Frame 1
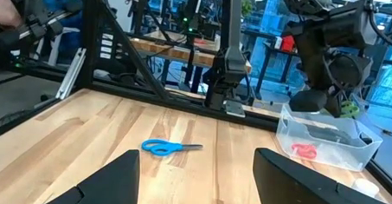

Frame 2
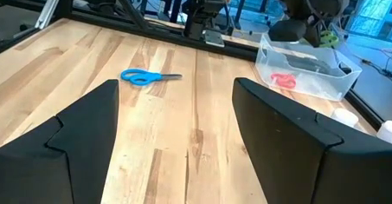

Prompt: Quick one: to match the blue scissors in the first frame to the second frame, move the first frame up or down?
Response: up

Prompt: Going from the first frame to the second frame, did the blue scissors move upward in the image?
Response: yes

